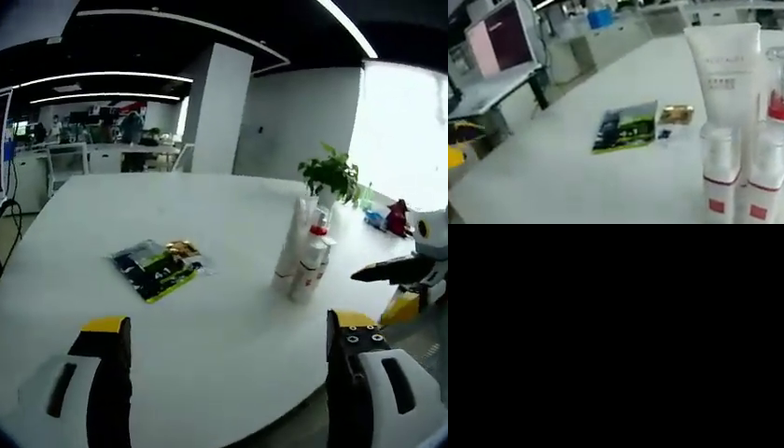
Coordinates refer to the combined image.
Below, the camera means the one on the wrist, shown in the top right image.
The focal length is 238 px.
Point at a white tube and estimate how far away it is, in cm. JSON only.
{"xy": [726, 81], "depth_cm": 16.8}
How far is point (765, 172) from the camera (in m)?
0.142
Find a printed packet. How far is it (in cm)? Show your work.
Pixel: (625, 127)
Opposite edges: (596, 134), (655, 122)
Size in the image = √((655 - 596)² + (134 - 122)²) = 60 px
True size ≈ 11.8 cm
Depth = focal length × true size / size in the image = 238 × 11.8 / 60 = 46.8 cm
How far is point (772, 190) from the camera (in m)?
0.143
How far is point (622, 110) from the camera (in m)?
0.523
